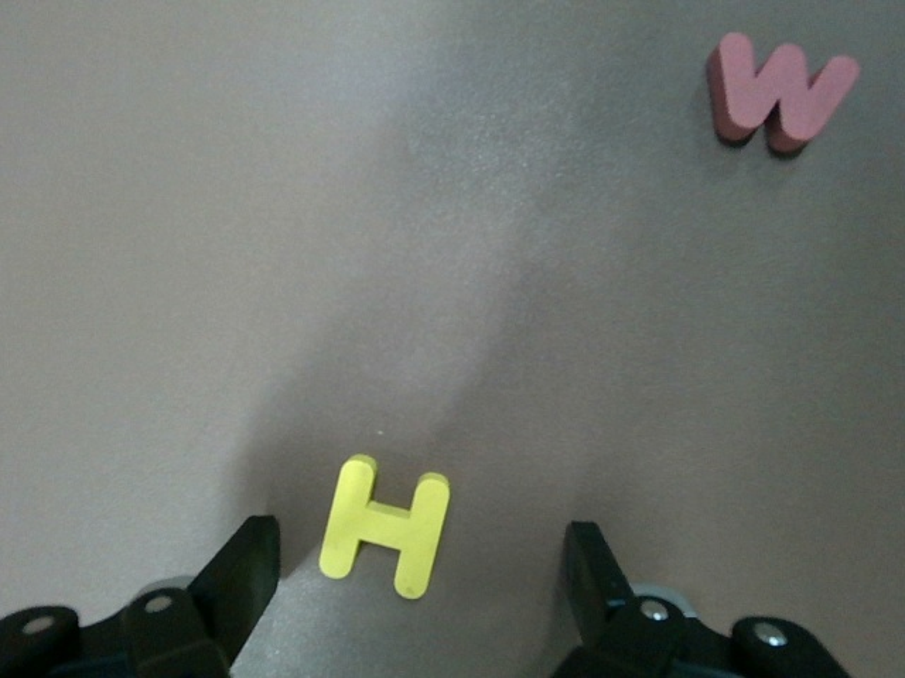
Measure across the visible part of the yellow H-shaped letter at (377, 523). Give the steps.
True span ≈ 2.9 cm
Edge pixels: (330, 512), (438, 539)
Apparent span = sqrt((438 - 330)^2 + (539 - 512)^2) = 111 px
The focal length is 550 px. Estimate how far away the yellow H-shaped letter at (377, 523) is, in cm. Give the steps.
Distance = focal length * true span / apparent span = 550 * 2.9 / 111 = 14.4 cm
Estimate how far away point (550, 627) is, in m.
0.15
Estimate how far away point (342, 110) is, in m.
0.15
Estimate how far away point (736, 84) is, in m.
0.14
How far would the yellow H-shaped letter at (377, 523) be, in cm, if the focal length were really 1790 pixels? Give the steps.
Distance = focal length * true span / apparent span = 1790 * 2.9 / 111 = 46.8 cm
